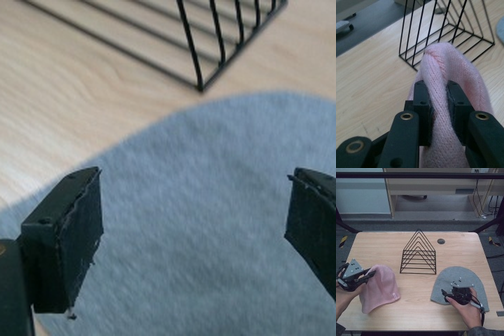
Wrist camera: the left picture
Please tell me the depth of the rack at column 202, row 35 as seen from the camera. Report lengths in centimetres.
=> 24.7 cm from the camera.
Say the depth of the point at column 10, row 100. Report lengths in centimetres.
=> It's about 19.5 cm away.
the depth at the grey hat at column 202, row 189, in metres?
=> Somewhere near 0.165 m.
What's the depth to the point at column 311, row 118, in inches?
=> Looks like 7.8 in.
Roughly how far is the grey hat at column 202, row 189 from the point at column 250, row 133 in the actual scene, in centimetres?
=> Roughly 4.9 cm in a straight line.
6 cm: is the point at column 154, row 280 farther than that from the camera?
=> Yes.
